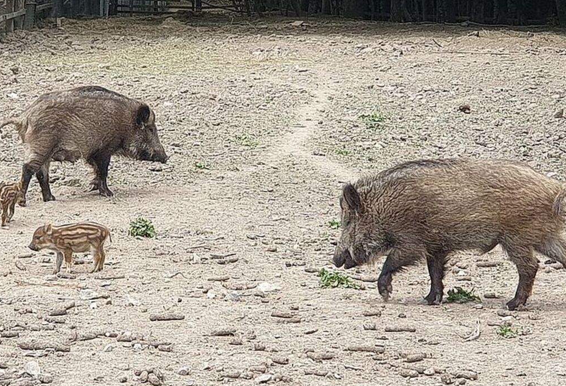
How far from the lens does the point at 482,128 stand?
45.4ft

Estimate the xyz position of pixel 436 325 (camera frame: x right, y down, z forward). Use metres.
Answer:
(0.83, 0.71, 6.65)

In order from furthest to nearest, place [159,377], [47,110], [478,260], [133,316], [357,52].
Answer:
1. [357,52]
2. [47,110]
3. [478,260]
4. [133,316]
5. [159,377]

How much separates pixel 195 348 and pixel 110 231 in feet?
9.31

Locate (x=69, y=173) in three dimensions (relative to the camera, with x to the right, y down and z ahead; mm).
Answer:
(-2020, -188, 11698)

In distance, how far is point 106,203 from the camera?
33.9ft

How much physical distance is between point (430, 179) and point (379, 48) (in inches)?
527

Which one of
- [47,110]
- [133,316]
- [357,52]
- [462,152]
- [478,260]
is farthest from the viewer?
[357,52]

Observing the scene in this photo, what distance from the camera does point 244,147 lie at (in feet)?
41.7

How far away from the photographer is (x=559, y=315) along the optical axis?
6.91 metres

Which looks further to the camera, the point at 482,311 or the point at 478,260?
the point at 478,260

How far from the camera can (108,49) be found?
20807mm

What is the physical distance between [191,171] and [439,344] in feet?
18.9

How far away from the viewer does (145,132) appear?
10962 millimetres

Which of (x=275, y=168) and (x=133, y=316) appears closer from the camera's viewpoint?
(x=133, y=316)

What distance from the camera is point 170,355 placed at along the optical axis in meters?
6.01

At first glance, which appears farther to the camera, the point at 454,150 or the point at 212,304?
the point at 454,150

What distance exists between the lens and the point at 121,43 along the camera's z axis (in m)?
21.7

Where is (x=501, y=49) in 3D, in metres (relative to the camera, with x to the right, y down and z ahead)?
(3.51, -2.30, 19.90)

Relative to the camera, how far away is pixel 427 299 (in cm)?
724

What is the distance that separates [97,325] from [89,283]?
1055mm

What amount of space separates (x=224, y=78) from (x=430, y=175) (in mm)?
10221

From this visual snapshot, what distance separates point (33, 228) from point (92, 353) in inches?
137
